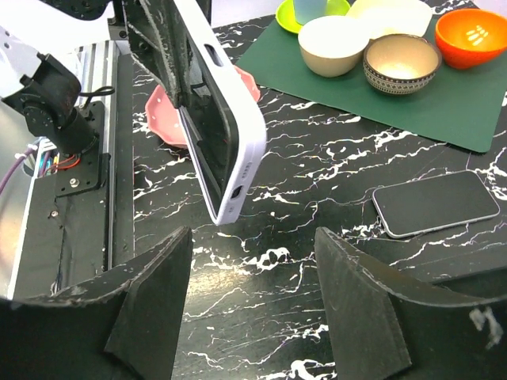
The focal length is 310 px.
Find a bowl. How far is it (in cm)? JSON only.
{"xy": [400, 62], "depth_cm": 50.5}
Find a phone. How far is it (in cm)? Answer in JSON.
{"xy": [433, 203], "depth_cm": 40.0}
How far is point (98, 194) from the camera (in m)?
0.472
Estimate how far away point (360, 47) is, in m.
0.490
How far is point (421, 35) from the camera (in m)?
0.531
